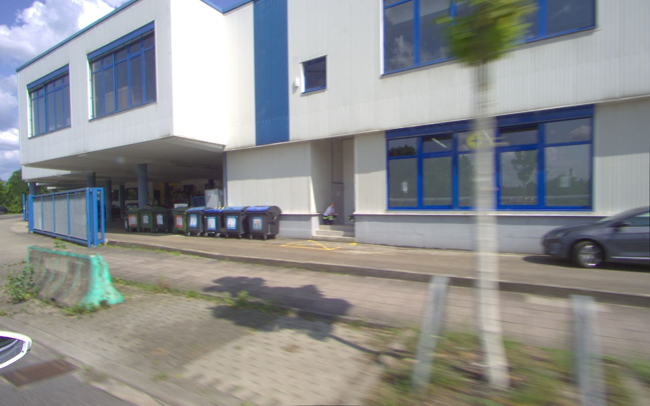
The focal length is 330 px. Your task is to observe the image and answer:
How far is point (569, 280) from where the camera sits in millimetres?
6528

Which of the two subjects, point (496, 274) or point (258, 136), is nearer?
point (496, 274)

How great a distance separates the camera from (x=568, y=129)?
45.4ft

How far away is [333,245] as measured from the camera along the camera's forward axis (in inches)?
494

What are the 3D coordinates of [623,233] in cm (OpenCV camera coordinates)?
(665, 53, 741)

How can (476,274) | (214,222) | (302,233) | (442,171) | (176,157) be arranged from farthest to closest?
(176,157) > (214,222) > (302,233) > (442,171) > (476,274)

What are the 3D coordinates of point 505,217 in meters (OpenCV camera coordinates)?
(5.67, 0.24, 10.44)

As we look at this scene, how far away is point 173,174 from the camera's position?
104 feet

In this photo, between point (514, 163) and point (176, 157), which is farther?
point (176, 157)

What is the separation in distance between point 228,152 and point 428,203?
10.4 metres

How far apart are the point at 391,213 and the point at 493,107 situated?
10157 millimetres

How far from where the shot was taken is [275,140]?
1487cm

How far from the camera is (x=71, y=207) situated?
13.4 meters

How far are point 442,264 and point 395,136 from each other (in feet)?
17.9

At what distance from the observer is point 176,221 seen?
17.7m

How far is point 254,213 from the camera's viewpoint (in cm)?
1450

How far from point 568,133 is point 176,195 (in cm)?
4032

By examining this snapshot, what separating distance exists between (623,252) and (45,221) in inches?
911

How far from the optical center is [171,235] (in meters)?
16.7

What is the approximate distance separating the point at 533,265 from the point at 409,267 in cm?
327

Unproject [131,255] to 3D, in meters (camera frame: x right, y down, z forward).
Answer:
(-5.41, 1.24, 9.27)

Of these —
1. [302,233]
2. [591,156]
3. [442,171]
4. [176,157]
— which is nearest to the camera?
[591,156]

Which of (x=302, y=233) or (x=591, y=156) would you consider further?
(x=302, y=233)
